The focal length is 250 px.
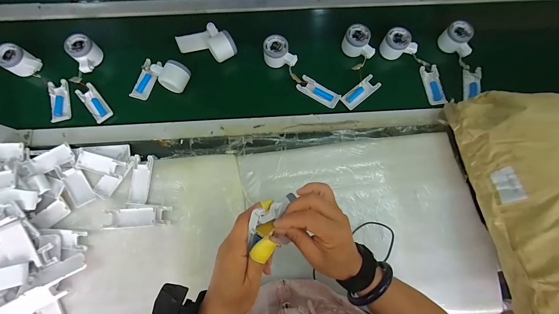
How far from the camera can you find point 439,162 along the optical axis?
0.56 m

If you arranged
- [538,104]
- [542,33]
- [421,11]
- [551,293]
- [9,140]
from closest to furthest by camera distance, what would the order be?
[551,293] < [538,104] < [9,140] < [421,11] < [542,33]

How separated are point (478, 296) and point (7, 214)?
952mm

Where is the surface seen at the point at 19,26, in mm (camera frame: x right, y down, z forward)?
(-670, -336, 648)

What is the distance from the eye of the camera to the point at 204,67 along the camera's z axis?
0.62m

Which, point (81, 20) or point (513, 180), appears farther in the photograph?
point (81, 20)

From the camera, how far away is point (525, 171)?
427 millimetres

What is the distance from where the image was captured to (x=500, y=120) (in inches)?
18.47

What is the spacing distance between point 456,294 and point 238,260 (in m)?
0.53

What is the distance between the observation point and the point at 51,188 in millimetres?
528

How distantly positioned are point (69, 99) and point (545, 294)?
100.2cm

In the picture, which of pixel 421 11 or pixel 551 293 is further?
pixel 421 11

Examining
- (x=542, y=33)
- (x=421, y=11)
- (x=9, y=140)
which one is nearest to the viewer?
(x=9, y=140)

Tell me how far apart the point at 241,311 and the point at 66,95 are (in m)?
0.65

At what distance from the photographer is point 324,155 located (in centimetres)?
57.3

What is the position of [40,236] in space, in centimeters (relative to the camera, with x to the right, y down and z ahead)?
(-47.1, 15.7, 49.5)

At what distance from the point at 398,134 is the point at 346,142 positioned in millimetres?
126

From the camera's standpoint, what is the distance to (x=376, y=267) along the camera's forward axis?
0.32 metres

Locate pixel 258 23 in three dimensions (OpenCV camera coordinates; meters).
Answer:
(-0.054, -0.339, 0.640)

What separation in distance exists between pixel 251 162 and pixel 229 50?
0.27 meters

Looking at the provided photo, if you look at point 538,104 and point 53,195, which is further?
point 53,195

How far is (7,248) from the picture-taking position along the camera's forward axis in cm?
46.8

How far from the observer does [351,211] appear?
0.55 metres
